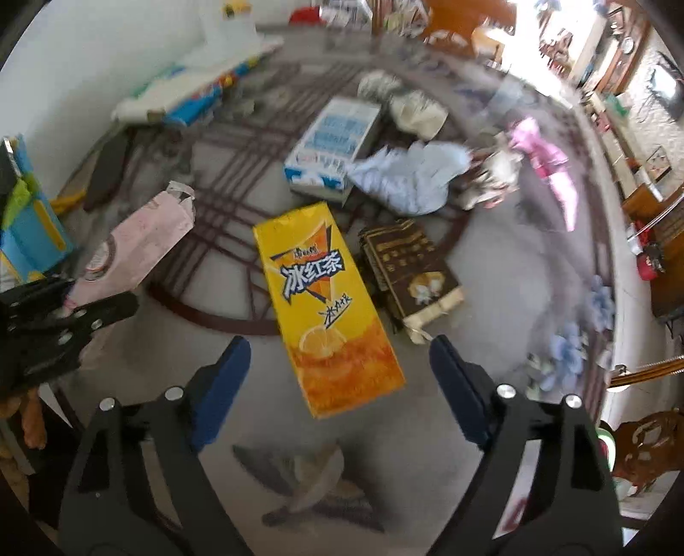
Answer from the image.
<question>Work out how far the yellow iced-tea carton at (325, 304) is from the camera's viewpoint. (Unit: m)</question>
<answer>0.155 m</answer>
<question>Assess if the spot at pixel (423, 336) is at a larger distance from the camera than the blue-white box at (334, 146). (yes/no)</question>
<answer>No</answer>
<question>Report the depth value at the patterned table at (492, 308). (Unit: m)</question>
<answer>0.186 m</answer>
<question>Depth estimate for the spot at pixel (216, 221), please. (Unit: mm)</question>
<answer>221 mm</answer>
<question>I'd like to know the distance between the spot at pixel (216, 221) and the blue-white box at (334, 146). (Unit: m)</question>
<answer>0.124 m</answer>
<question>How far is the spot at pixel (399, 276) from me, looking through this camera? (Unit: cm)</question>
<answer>17.0 cm</answer>
